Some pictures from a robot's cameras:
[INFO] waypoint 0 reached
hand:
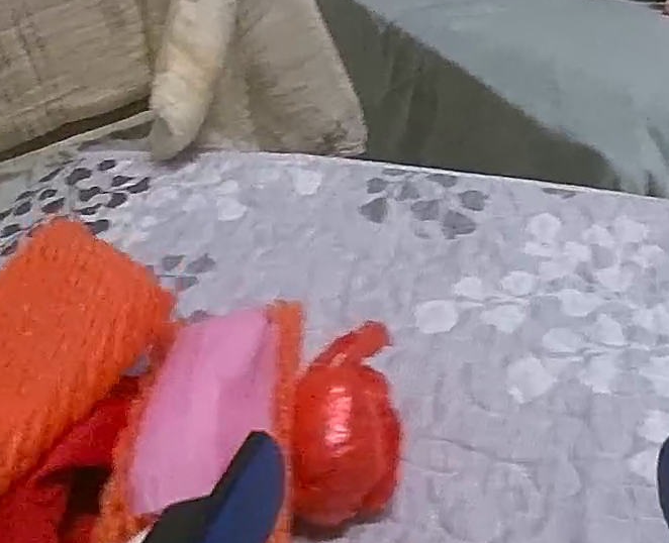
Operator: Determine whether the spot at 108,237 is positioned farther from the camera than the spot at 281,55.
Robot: No.
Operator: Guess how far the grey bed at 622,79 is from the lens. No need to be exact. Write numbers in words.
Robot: Sixty-six centimetres.
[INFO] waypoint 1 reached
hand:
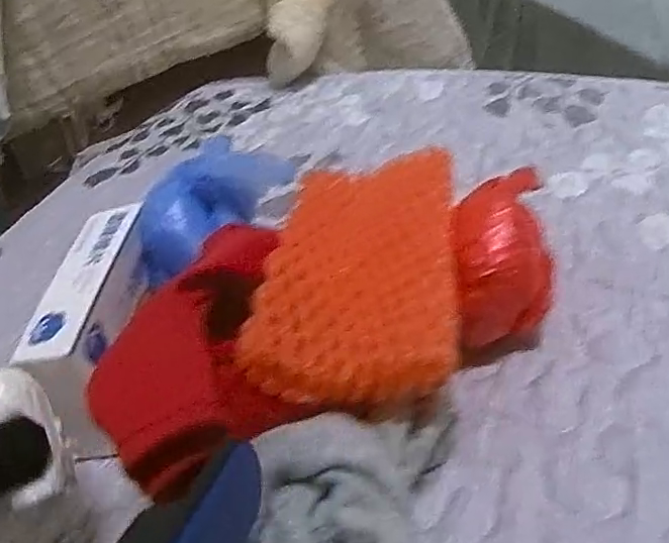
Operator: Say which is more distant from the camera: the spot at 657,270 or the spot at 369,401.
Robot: The spot at 657,270.
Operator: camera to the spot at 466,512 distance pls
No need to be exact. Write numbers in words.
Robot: Eighteen centimetres.
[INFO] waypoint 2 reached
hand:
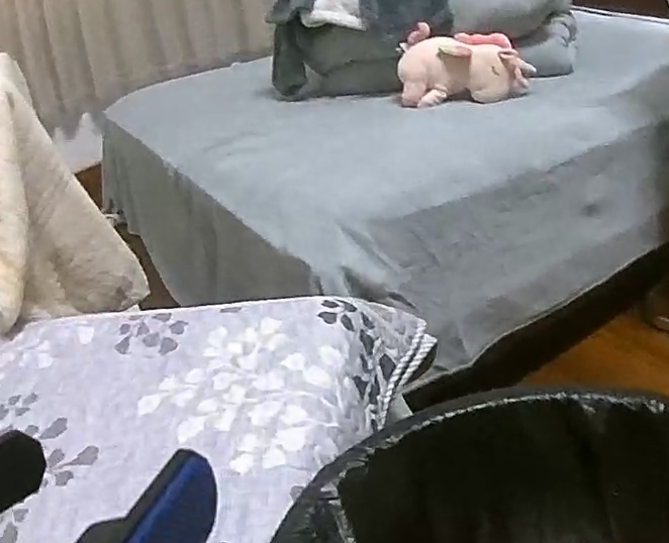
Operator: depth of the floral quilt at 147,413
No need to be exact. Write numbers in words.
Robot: Fifty-two centimetres.
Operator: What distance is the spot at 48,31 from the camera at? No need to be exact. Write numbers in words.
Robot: Two hundred thirty-one centimetres.
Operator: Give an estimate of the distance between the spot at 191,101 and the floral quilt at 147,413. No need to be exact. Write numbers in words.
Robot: One hundred fifty-one centimetres.
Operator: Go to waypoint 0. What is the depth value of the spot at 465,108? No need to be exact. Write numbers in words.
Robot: Eighty-six centimetres.
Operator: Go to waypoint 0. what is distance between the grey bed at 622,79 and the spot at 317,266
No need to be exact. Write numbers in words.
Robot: Fifty-one centimetres.
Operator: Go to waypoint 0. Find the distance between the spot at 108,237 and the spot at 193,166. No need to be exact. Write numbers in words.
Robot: Ten centimetres.
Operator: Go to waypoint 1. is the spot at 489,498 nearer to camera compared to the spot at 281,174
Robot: Yes.
